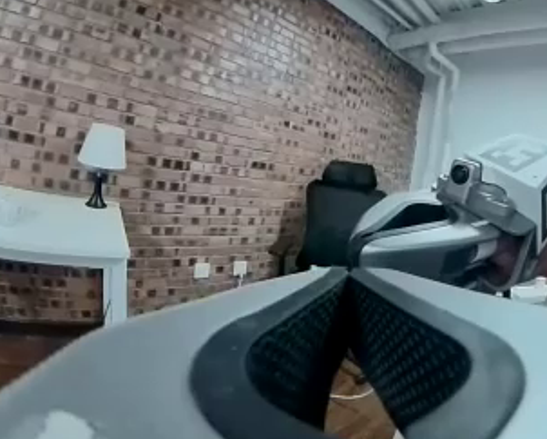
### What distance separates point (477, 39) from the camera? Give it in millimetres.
1563

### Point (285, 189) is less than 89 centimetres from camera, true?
no

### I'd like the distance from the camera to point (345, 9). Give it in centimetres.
165.2

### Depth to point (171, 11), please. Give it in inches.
44.9

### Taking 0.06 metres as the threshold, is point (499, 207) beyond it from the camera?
yes

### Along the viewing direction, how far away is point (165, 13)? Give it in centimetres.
113.0

